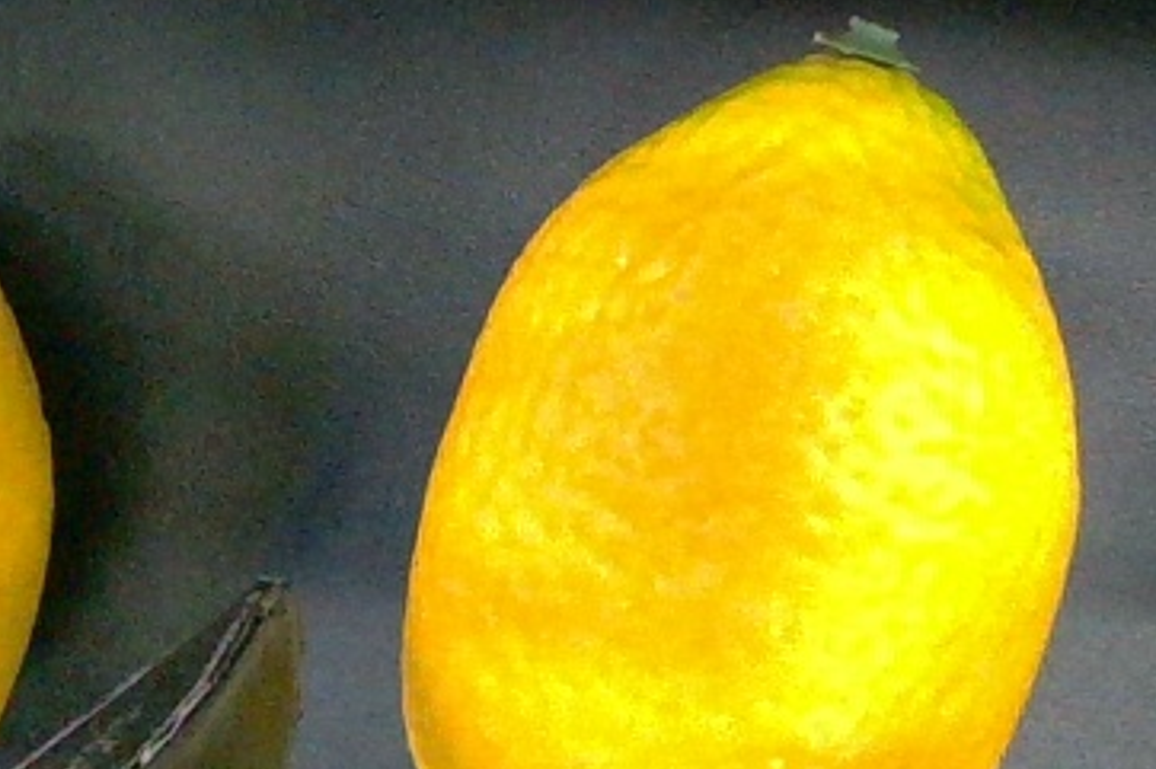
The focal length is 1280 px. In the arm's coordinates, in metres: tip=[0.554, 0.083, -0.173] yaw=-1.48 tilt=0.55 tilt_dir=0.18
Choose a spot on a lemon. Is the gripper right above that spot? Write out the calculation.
Lemon: pixel (742, 528)
Spot straight below the gripper: (802, 631)
Offset right in the picture ≈ -0.005 m
Offset up in the picture ≈ 0.009 m
Picture right, in the arm's axes = (cos(yaw), sin(yaw)) = (cos(-1.48), sin(-1.48)) = (0.091, -0.996)
Picture up, in the arm's axes = (-sin(yaw), cos(yaw)) = (0.996, 0.091)
Move = offset right * picture right + offset up * picture up = -0.005 * (0.091, -0.996) + 0.009 * (0.996, 0.091) = (0.009, 0.006) m
Target = tip + move = (0.554, 0.083) + (0.009, 0.006) = (0.563, 0.089) m
Length of the move = sqrt(0.009^2 + 0.006^2) = 0.011 m
Lined up (within 0.02 m)? 0.011 < 0.02, so yes
